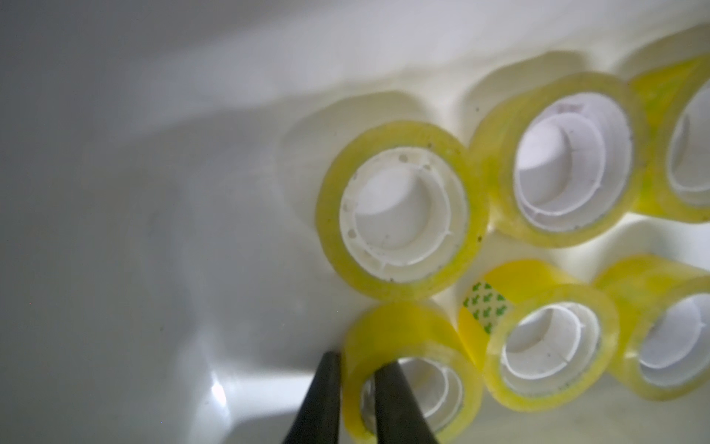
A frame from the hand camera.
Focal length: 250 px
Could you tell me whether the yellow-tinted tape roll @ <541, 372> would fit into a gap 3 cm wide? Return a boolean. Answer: False
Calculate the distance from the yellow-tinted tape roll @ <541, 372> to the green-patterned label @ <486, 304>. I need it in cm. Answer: 3 cm
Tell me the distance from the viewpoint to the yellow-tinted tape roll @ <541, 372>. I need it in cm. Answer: 9 cm
